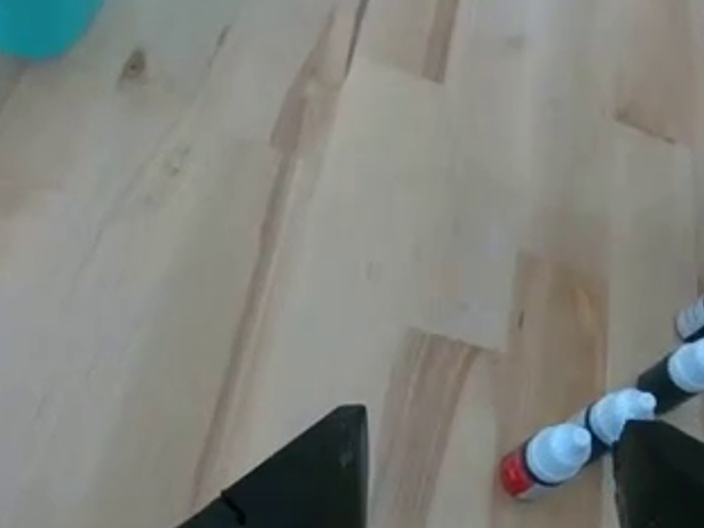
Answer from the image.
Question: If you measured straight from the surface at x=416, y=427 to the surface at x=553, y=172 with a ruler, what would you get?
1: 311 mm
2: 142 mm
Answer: 2

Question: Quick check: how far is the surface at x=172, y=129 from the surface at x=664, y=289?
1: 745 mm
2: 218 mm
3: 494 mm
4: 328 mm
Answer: 2

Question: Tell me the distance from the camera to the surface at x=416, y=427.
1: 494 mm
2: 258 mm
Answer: 2

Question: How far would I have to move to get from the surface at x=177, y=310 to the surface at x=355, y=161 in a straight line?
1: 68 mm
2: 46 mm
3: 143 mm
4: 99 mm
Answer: 4

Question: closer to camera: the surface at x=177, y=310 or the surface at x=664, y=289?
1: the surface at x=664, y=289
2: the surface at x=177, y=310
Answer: 2

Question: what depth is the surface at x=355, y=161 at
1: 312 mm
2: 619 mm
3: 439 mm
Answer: 1

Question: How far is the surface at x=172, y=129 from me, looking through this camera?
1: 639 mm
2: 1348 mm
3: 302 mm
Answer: 3

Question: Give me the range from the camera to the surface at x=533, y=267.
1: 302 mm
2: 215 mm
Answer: 1

